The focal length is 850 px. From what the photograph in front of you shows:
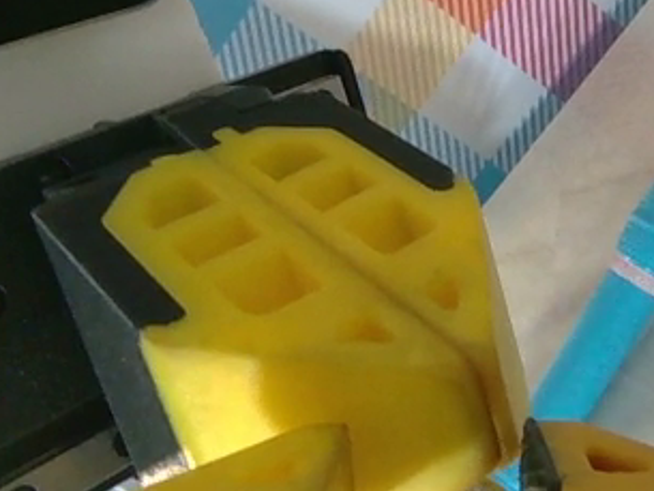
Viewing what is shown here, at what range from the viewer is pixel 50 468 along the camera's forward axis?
0.16m

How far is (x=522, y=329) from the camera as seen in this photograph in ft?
1.91

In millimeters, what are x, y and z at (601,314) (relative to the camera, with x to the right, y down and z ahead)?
(152, 38, 459)

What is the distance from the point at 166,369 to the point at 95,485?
0.230 feet

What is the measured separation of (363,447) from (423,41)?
67.2 cm

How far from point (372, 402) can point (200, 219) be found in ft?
0.13

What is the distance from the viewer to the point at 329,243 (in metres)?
0.11

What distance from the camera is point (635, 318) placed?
0.46 m

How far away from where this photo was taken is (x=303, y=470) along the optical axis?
82mm

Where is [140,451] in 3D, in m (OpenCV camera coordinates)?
(-0.026, 0.029, 0.127)

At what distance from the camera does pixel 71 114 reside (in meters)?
0.15

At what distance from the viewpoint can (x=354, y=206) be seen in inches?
4.59

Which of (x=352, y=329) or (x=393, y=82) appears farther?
(x=393, y=82)

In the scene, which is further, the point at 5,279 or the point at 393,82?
the point at 393,82

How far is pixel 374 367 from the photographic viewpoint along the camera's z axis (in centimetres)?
9.2

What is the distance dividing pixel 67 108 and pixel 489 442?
93 mm

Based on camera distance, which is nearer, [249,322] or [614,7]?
[249,322]

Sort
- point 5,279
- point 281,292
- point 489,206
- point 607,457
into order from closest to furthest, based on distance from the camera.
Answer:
point 607,457, point 281,292, point 5,279, point 489,206

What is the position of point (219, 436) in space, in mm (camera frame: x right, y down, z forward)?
(-12, 21, 100)

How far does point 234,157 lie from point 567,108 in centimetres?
60.0

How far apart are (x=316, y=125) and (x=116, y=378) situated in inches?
1.91

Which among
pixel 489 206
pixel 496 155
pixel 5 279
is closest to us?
pixel 5 279

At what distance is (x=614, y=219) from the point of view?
54.7 cm
